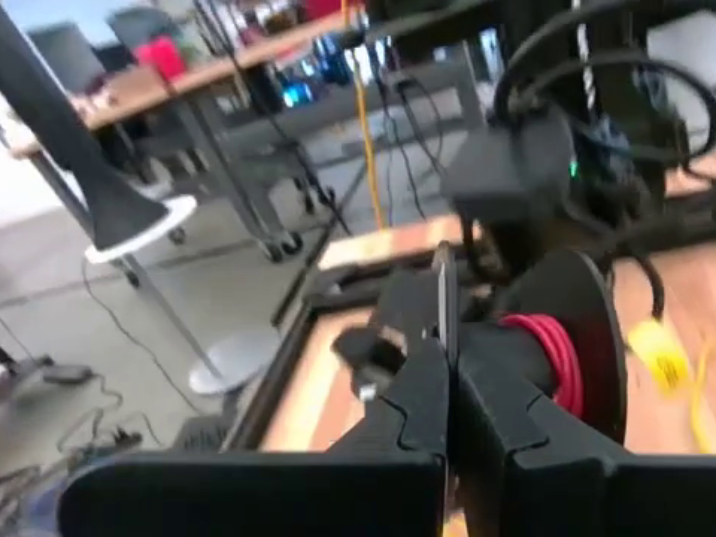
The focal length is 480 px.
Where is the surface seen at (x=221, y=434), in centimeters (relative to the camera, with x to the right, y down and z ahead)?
(-20.3, 25.1, 74.5)

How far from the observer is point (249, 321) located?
2.236 meters

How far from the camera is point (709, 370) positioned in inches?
12.47

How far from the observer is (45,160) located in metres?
2.842

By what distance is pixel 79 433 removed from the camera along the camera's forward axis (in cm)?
200.4

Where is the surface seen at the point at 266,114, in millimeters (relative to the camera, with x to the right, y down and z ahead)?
(-436, -745, 2388)

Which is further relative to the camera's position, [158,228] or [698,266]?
[158,228]

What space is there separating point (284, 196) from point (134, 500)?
3193 millimetres

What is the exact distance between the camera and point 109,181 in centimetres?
161.4

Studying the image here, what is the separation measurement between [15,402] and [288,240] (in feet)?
4.959

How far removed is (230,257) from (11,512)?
1.609 m

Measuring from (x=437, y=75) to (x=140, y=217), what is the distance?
3.830 feet

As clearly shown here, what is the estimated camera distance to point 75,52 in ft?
13.975

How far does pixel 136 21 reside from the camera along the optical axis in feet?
11.278

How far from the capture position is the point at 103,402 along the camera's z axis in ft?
7.050

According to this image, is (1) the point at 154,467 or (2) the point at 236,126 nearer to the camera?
(1) the point at 154,467

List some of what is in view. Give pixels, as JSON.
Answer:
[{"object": "small black reel", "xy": [573, 351]}]

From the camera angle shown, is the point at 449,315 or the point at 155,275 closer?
the point at 449,315
